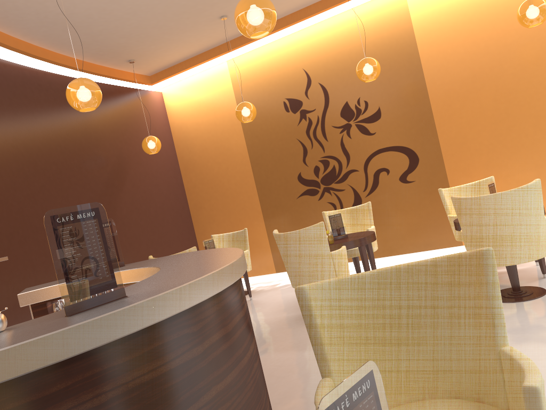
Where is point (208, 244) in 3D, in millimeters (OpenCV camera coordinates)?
(-927, 566, 6824)

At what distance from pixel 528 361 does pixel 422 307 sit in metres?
0.43

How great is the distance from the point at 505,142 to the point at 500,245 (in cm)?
286

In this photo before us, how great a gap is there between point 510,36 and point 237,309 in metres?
5.68

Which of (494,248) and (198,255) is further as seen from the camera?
(494,248)

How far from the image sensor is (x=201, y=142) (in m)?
8.62

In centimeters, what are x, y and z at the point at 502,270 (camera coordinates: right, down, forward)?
(256, 73, 528)

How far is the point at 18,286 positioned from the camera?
524 centimetres

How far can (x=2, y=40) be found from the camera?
5.53 metres

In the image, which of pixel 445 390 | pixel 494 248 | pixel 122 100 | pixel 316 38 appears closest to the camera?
pixel 445 390

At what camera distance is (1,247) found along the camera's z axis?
512 cm

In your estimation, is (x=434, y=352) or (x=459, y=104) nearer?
(x=434, y=352)

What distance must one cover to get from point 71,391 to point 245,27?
8.26ft

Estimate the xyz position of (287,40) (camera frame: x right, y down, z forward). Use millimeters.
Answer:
(236, -2650, 7619)

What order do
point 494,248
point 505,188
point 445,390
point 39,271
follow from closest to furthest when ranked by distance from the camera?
1. point 445,390
2. point 494,248
3. point 39,271
4. point 505,188

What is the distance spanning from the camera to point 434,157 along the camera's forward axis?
679 centimetres

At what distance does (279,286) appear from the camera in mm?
7472

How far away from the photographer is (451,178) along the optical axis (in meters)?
6.72

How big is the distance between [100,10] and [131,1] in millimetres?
387

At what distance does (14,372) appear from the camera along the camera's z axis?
1.46 m

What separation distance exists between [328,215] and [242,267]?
3.55 metres

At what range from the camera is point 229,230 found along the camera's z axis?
8569mm

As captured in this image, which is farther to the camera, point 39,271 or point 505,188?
point 505,188
